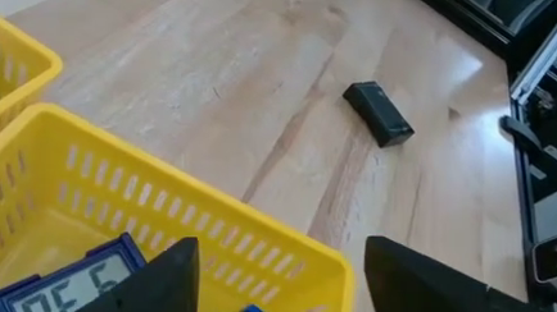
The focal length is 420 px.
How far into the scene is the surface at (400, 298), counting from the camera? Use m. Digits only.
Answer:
0.088
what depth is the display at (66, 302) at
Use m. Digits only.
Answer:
0.161
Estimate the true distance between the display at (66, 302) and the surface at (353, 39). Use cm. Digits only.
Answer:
39.3
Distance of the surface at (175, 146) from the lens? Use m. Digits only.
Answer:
0.256
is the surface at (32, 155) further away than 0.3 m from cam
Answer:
no
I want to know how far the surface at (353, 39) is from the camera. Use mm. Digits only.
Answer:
464
